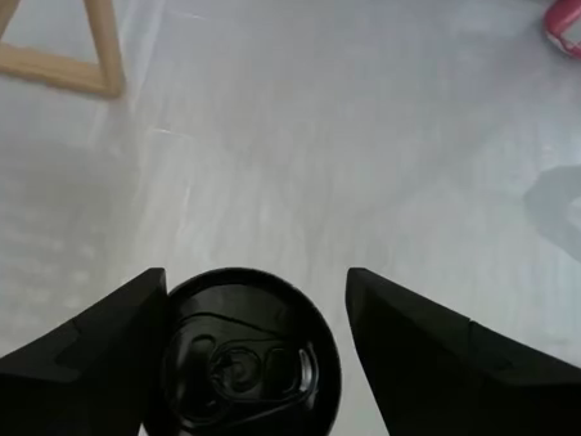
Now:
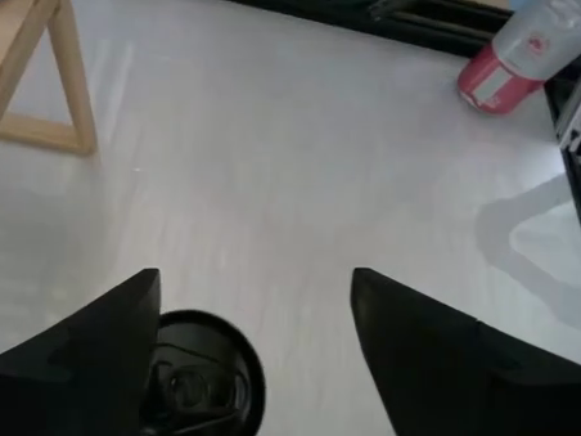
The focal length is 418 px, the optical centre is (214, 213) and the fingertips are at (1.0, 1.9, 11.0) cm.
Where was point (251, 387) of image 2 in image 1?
[318, 366]
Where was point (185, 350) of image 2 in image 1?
[230, 319]
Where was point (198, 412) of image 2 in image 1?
[251, 400]
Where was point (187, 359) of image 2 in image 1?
[233, 331]
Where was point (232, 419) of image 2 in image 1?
[296, 405]
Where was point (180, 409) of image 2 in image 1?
[230, 396]
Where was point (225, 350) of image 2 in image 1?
[285, 319]
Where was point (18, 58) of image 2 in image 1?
out of view
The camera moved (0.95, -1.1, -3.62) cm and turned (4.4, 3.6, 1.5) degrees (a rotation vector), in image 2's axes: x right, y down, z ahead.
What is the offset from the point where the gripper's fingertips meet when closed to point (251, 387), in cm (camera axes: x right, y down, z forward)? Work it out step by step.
Match in image 1: (318, 366)
Lens distortion: small
Corrected for the turn = (318, 366) rotated by (-4.4, -3.6, -1.5) degrees = (298, 399)
Shift in x = 298 - 251 = 47 px
Pixels from centre = 298 - 214 = 84 px
Depth = (focal length * move right - pixels from centre * move ahead) / shift = (418 * 0.95 - 84 * (-3.62)) / 47 = (397.1 - (-304.08)) / 47 = 701.18 / 47 = 14.9 cm
Right of the camera = (x - centre x) * depth / focal length = (251 - 214) * 14.9 / 418 = 1.3 cm
Down from the camera = (y - centre y) * depth / focal length = (387 - 213) * 14.9 / 418 = 6.2 cm
From the fingertips = (right, down, depth) - fingertips = (1.3, 6.2, 14.9) - (1.0, 1.9, 11.0) = (0.3, 4.3, 3.9) cm
Between the fingers? no
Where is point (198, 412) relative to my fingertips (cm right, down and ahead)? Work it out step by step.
Match in image 1: (251, 400)
Lens distortion: small
Corrected for the turn = (251, 400) rotated by (-4.4, -3.6, -1.5) degrees = (231, 438)
Shift in x = 231 - 198 = 33 px
Pixels from centre = 231 - 214 = 17 px
Depth = (focal length * move right - pixels from centre * move ahead) / shift = (418 * 0.95 - 17 * (-3.62)) / 33 = (397.1 - (-61.54)) / 33 = 458.64 / 33 = 13.9 cm
Right of the camera = (x - centre x) * depth / focal length = (198 - 214) * 13.9 / 418 = -0.5 cm
Down from the camera = (y - centre y) * depth / focal length = (412 - 213) * 13.9 / 418 = 6.6 cm
From the fingertips = (right, down, depth) - fingertips = (-0.5, 6.6, 13.9) - (1.0, 1.9, 11.0) = (-1.5, 4.7, 2.9) cm
Between the fingers? no
